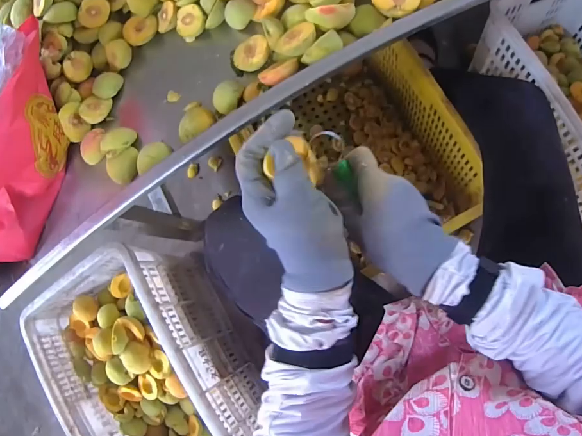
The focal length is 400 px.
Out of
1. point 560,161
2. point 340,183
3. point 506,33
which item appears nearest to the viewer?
point 340,183

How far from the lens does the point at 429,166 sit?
828mm

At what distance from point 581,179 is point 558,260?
29.9 centimetres

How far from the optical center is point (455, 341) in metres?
0.394

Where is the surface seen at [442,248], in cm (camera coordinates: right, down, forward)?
(12.9, 2.6, 32.0)

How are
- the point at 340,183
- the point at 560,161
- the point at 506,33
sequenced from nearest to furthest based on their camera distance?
the point at 340,183 → the point at 560,161 → the point at 506,33

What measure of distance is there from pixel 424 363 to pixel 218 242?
309 mm

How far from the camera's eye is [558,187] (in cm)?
41.9

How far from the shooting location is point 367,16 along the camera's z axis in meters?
0.482

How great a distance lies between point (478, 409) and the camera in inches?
10.10

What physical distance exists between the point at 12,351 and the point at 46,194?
99.0cm

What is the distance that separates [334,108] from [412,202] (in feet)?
2.076

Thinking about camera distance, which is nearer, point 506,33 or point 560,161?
point 560,161

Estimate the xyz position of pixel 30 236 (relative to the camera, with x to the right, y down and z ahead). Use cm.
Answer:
(-44.3, 2.9, 56.1)

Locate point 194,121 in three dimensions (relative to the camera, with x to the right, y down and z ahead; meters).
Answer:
(-0.130, -0.128, 0.507)

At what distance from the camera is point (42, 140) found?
0.457 metres

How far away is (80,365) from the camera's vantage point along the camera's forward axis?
754 mm

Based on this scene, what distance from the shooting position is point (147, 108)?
1.890 feet

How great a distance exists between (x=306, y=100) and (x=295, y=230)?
0.690m

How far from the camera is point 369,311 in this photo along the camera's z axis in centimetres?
38.4

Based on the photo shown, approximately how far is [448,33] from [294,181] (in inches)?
30.90
